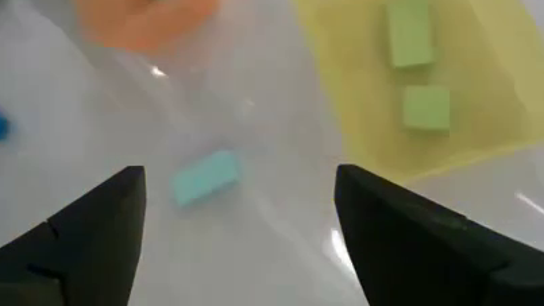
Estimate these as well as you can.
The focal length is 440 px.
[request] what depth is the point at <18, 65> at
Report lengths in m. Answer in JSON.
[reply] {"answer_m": 0.511}
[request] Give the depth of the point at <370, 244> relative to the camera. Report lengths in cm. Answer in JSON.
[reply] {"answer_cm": 9.5}
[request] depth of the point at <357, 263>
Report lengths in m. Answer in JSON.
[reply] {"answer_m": 0.102}
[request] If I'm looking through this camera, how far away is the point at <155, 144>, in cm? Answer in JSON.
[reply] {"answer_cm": 43.0}
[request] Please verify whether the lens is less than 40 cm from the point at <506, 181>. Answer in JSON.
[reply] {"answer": true}
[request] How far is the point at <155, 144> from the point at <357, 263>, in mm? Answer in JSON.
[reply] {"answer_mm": 356}
